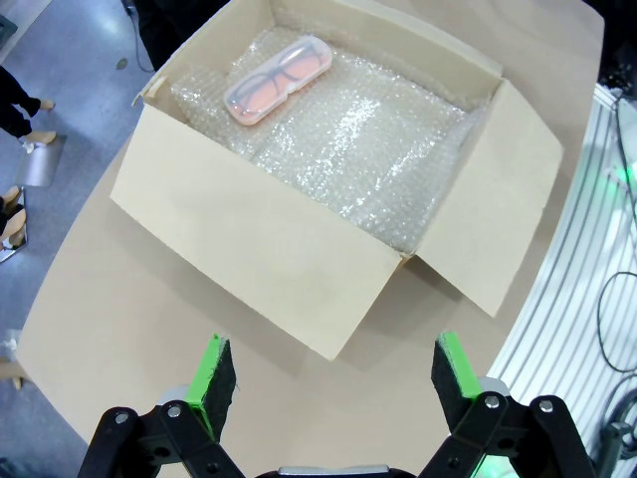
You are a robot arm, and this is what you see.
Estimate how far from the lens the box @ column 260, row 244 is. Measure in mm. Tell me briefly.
Close to 357 millimetres.
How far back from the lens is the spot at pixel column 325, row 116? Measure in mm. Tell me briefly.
About 463 millimetres.
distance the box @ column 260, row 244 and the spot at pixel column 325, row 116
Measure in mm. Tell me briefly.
Just about 213 millimetres.
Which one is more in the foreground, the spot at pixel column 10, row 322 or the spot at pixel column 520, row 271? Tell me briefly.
The spot at pixel column 520, row 271, I think.
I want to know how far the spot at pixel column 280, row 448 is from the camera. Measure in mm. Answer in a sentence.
It's 391 millimetres away.
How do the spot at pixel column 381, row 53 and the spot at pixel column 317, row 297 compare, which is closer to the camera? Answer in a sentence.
That would be the spot at pixel column 317, row 297.
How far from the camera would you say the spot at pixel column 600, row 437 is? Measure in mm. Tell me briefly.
Approximately 468 millimetres.
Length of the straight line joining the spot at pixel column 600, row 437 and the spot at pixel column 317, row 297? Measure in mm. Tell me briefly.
approx 650 millimetres
